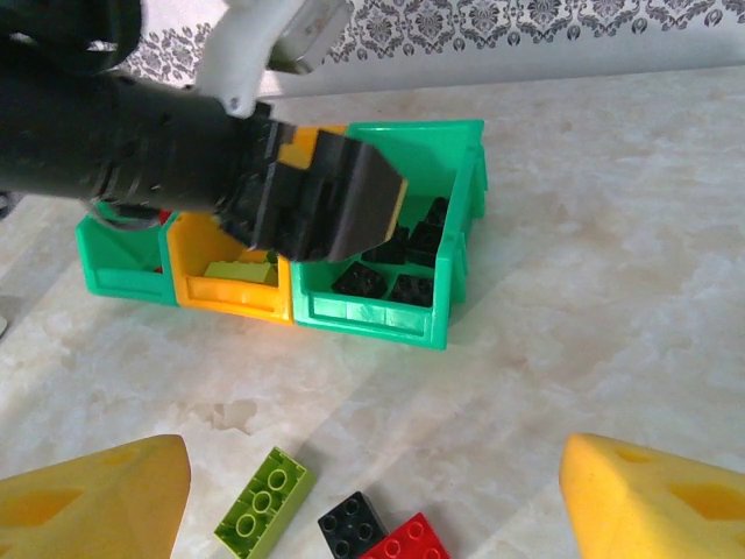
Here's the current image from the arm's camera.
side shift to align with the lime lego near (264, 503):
7.1 cm to the left
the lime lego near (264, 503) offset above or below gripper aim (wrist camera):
18.8 cm down
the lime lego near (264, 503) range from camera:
30.0 cm
